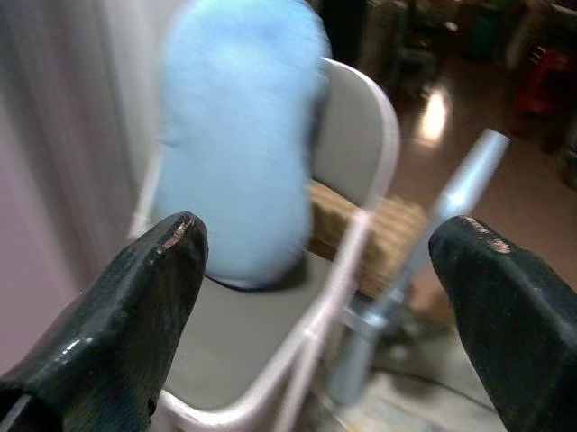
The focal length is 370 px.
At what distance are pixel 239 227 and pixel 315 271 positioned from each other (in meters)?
0.195

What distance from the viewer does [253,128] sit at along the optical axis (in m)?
0.552

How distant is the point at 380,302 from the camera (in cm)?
75.6

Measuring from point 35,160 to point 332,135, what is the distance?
54.4cm

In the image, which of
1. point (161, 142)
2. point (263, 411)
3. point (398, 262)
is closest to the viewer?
point (263, 411)

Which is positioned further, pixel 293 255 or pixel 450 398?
pixel 450 398

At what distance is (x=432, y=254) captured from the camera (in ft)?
0.338

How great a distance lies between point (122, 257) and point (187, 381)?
0.487 meters

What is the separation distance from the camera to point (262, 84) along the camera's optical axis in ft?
1.775

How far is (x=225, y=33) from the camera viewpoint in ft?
1.831

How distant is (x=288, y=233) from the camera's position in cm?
56.0

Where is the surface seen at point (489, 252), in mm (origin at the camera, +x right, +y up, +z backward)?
(44, -9, -78)

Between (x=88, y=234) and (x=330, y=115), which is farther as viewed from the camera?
(x=88, y=234)

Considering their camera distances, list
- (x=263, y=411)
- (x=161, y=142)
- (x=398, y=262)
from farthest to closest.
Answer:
(x=398, y=262)
(x=161, y=142)
(x=263, y=411)

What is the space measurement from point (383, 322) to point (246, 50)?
1.981 ft

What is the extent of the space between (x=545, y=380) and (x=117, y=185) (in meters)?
0.970

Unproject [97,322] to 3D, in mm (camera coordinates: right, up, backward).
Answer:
(-31, -18, -58)

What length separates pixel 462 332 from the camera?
8.8 cm

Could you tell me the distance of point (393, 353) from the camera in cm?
102.1

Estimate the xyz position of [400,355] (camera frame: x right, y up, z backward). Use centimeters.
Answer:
(31.7, -40.7, -101.8)

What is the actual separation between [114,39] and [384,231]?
74.9 cm

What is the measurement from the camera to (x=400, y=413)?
882mm

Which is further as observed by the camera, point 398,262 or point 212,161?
point 398,262
